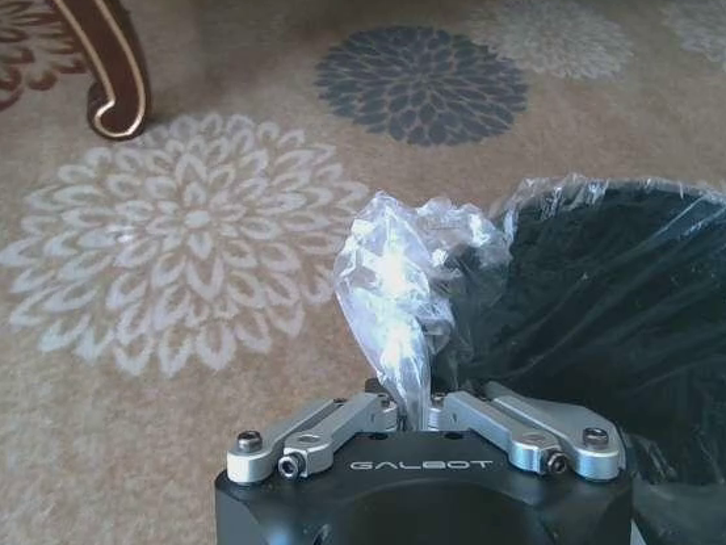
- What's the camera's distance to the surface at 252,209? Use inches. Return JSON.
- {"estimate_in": 27.1}
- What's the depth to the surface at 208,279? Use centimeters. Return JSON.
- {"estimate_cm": 61.7}
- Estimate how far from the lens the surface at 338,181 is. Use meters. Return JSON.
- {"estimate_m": 0.731}
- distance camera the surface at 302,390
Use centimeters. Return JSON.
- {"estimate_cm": 53.6}
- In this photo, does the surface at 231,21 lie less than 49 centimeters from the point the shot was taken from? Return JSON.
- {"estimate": false}
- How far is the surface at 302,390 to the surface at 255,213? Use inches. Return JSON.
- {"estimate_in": 10.3}
